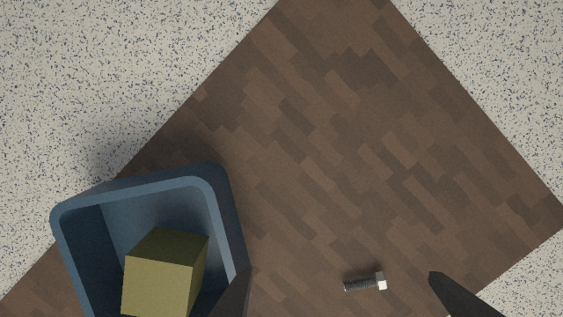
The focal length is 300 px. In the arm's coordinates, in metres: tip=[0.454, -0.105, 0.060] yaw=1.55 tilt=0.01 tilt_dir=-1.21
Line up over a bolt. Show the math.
Bolt: at (367, 282)
Going straight down, the gripper lands at: (312, 184)
Offset right in the picture ≈ 0.045 m
Offset up in the picture ≈ -0.073 m
Picture right, in the arm's axes = (cos(yaw), sin(yaw)) = (cos(1.55), sin(1.55)) = (0.021, 1.000)
Picture up, in the arm's axes = (-sin(yaw), cos(yaw)) = (-1.000, 0.021)
Move = offset right × picture right + offset up × picture up = 0.045 × (0.021, 1.000) + (-0.073) × (-1.000, 0.021) = (0.074, 0.043) m
New position = tip + move = (0.454, -0.105) + (0.074, 0.043) = (0.528, -0.062) m
Distance to move = √(0.074² + 0.043²) = 0.086 m
Already lined up (within 0.02 m)? 0.086 ≥ 0.02, so no
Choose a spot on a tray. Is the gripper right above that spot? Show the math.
Tray: at (127, 220)
Going straight down, the gripper lands at: (312, 184)
Offset right in the picture ≈ -0.136 m
Offset up in the picture ≈ -0.032 m
Picture right, in the arm's axes = (cos(yaw), sin(yaw)) = (cos(1.55), sin(1.55)) = (0.021, 1.000)
Picture up, in the arm's axes = (-sin(yaw), cos(yaw)) = (-1.000, 0.021)
Move = offset right × picture right + offset up × picture up = -0.136 × (0.021, 1.000) + (-0.032) × (-1.000, 0.021) = (0.029, -0.137) m
New position = tip + move = (0.454, -0.105) + (0.029, -0.137) = (0.483, -0.242) m
Distance to move = √(0.029² + (-0.137)²) = 0.140 m
Lined up (within 0.02 m)? 0.140 ≥ 0.02, so no
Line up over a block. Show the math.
Block: at (164, 274)
Going straight down, the gripper lands at: (312, 184)
Offset right in the picture ≈ -0.094 m
Offset up in the picture ≈ -0.048 m
Picture right, in the arm's axes = (cos(yaw), sin(yaw)) = (cos(1.55), sin(1.55)) = (0.021, 1.000)
Picture up, in the arm's axes = (-sin(yaw), cos(yaw)) = (-1.000, 0.021)
Move = offset right × picture right + offset up × picture up = -0.094 × (0.021, 1.000) + (-0.048) × (-1.000, 0.021) = (0.046, -0.095) m
New position = tip + move = (0.454, -0.105) + (0.046, -0.095) = (0.500, -0.200) m
Distance to move = √(0.046² + (-0.095)²) = 0.106 m
Already lined up (within 0.02 m)? 0.106 ≥ 0.02, so no
